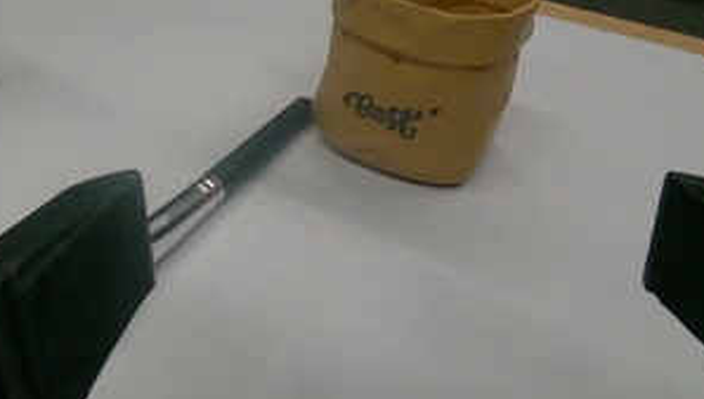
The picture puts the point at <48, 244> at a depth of 0.06 meters.
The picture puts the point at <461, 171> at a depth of 0.21 meters.
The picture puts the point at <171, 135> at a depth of 0.23 meters.
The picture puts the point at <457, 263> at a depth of 0.19 meters.
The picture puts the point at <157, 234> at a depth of 0.17 meters.
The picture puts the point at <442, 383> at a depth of 0.15 meters.
